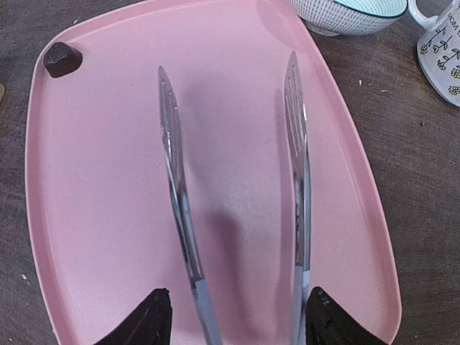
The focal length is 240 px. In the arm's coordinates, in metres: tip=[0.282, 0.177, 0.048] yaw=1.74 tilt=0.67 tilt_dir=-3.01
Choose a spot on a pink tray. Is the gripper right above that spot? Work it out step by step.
Pink tray: pixel (106, 246)
Going straight down, the gripper lands at: (235, 283)
Offset right in the image ≈ -0.079 m
Offset up in the image ≈ 0.019 m
Image right, in the arm's axes = (cos(yaw), sin(yaw)) = (cos(1.74), sin(1.74)) = (-0.168, 0.986)
Image up, in the arm's axes = (-sin(yaw), cos(yaw)) = (-0.986, -0.168)
Move = offset right × image right + offset up × image up = -0.079 × (-0.168, 0.986) + 0.019 × (-0.986, -0.168) = (-0.005, -0.081) m
New position = tip + move = (0.282, 0.177) + (-0.005, -0.081) = (0.277, 0.096) m
Distance to move = √((-0.005)² + (-0.081)²) = 0.081 m
Lined up (within 0.02 m)? 0.081 ≥ 0.02, so no
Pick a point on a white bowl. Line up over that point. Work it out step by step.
White bowl: pixel (326, 17)
Going straight down, the gripper lands at: (235, 283)
Offset right in the image ≈ 0.060 m
Offset up in the image ≈ 0.157 m
Image right, in the arm's axes = (cos(yaw), sin(yaw)) = (cos(1.74), sin(1.74)) = (-0.168, 0.986)
Image up, in the arm's axes = (-sin(yaw), cos(yaw)) = (-0.986, -0.168)
Move = offset right × image right + offset up × image up = 0.060 × (-0.168, 0.986) + 0.157 × (-0.986, -0.168) = (-0.165, 0.033) m
New position = tip + move = (0.282, 0.177) + (-0.165, 0.033) = (0.117, 0.210) m
Distance to move = √((-0.165)² + 0.033²) = 0.168 m
Lined up to begin with (within 0.02 m)? 0.168 ≥ 0.02, so no
